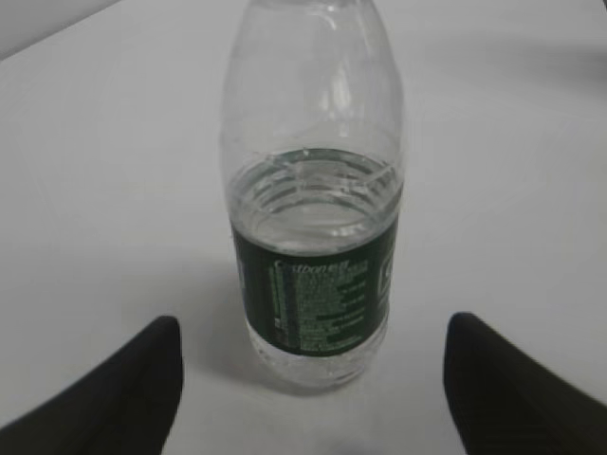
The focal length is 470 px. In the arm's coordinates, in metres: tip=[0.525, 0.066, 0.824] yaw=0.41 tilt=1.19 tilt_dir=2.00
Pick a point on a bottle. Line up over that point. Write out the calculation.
Bottle: pixel (317, 208)
Going straight down, the gripper lands: below the picture
Error right in the picture ≈ 0.001 m
Error up in the picture ≈ 0.048 m
Picture right, in the arm's axes = (cos(yaw), sin(yaw)) = (cos(0.41), sin(0.41)) = (0.917, 0.399)
Picture up, in the arm's axes = (-sin(yaw), cos(yaw)) = (-0.399, 0.917)
Move = error right × picture right + error up × picture up = 0.001 × (0.917, 0.399) + 0.048 × (-0.399, 0.917) = (-0.018, 0.044) m
Target = tip + move = (0.525, 0.066) + (-0.018, 0.044) = (0.507, 0.110) m
Distance to move = √((-0.018)² + 0.044²) = 0.048 m
Already lined up (within 0.02 m)? 0.048 ≥ 0.02, so no
